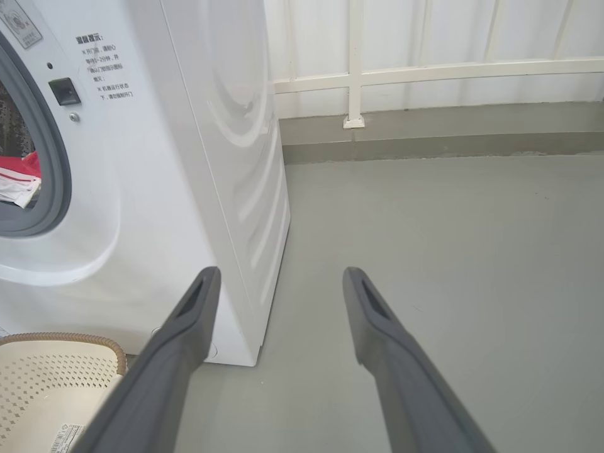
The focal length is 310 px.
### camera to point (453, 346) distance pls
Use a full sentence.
By my estimate, point (453, 346) is 50.2 cm from the camera.

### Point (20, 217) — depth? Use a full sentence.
The camera sees point (20, 217) at a depth of 36.5 cm.

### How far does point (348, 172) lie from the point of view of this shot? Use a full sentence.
Looking through the camera, point (348, 172) is about 95.4 cm away.

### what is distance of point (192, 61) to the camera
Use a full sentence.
Point (192, 61) has a depth from the camera of 26.6 cm.

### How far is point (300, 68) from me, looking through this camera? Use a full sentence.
Seen from the camera, point (300, 68) lies at a depth of 92.4 cm.

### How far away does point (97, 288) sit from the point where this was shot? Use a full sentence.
Measured from the camera, point (97, 288) is 38.3 cm away.

